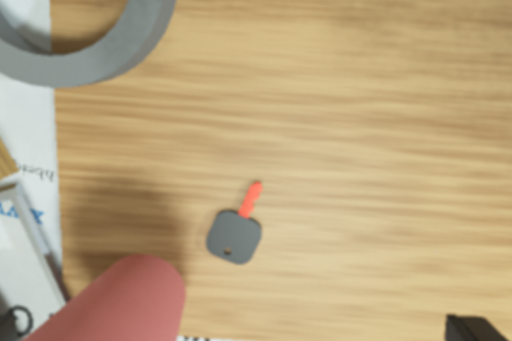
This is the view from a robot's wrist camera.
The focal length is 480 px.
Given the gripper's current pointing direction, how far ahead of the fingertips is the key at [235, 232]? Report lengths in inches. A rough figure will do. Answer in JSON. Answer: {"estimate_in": 6}
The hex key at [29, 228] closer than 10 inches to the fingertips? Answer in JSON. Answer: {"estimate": true}
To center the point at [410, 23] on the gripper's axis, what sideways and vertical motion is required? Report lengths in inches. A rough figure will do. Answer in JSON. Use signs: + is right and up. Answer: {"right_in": 3, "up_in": 3}
